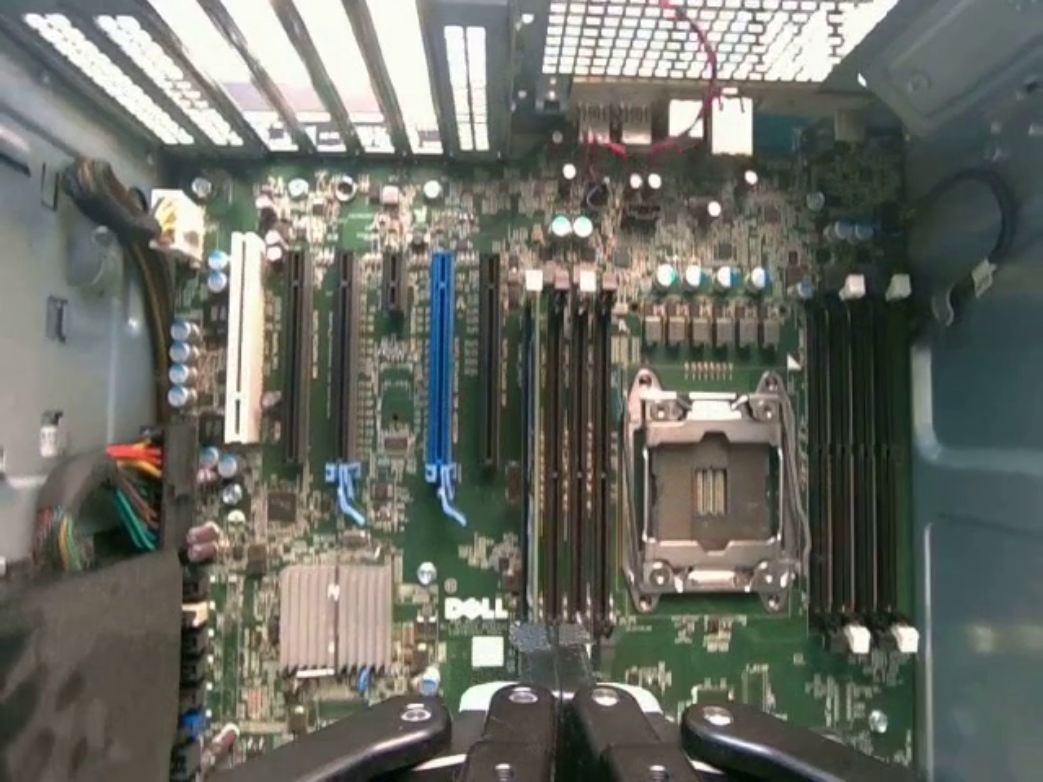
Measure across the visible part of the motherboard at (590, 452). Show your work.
True span ≈ 30.4 cm
Edge pixels: (201, 461), (907, 446)
Span in pixels = sqrt((907 - 201)^2 + (461 - 446)^2) = 706 px
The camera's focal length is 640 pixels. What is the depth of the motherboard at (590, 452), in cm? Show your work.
Depth = focal length * true span / span in pixels = 640 * 30.4 / 706 = 27.6 cm
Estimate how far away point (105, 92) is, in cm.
22.4
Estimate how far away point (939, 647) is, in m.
0.27
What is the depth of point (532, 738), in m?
0.08
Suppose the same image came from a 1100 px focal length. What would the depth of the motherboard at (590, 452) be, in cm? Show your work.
Depth = focal length * true span / span in pixels = 1100 * 30.4 / 706 = 47.4 cm
